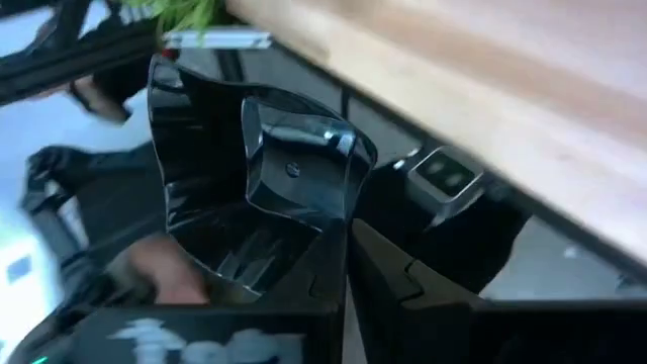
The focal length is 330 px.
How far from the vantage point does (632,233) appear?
0.208 m

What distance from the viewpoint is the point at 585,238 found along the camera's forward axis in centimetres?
23.4

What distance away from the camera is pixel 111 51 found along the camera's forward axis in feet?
1.415

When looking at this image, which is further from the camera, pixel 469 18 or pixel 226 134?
pixel 469 18

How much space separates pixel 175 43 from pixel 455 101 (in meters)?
0.406

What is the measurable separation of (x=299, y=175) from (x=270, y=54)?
0.392 m

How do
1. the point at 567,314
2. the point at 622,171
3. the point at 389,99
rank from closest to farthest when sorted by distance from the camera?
the point at 567,314, the point at 622,171, the point at 389,99

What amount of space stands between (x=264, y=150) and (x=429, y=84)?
0.191 meters

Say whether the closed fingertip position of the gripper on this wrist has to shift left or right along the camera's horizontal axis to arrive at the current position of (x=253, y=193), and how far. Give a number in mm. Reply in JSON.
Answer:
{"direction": "left", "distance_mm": 41}

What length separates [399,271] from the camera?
2.74 inches

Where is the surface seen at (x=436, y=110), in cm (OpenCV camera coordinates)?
(9.9, -6.0, 28.3)

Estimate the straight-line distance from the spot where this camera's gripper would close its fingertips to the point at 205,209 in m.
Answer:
0.071

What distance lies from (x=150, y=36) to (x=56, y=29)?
0.341 feet

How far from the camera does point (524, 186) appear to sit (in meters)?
0.252

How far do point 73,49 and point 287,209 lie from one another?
0.433 m

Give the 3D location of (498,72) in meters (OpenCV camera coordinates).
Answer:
(0.121, -0.073, 0.222)

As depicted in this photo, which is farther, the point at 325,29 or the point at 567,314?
the point at 325,29

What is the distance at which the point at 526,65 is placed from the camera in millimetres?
205

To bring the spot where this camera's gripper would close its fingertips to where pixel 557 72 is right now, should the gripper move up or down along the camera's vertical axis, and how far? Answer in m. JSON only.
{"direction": "up", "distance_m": 0.082}

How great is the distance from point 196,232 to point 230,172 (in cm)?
3.0

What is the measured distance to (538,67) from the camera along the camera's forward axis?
0.657 feet

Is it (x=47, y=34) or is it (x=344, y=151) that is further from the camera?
(x=47, y=34)

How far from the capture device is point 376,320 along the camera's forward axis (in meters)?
0.075

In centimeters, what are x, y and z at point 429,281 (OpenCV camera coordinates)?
(2.1, 2.0, 6.5)

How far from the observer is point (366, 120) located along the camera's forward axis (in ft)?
1.216

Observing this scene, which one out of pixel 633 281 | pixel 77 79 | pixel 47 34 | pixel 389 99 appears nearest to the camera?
pixel 633 281

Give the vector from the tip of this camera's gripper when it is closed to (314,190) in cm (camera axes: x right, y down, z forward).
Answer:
(-1.3, -1.4, 2.4)
